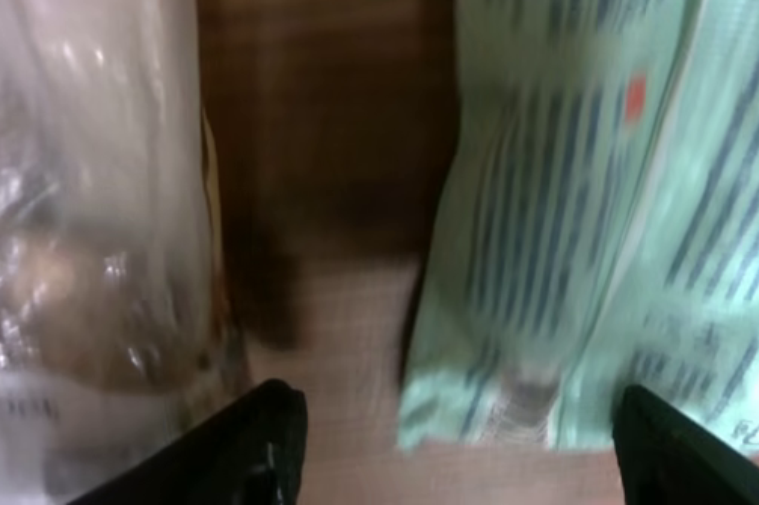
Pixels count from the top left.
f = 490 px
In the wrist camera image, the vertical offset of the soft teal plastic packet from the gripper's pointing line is 1.8 inches up.
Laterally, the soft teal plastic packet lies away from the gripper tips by 1.4 inches right.
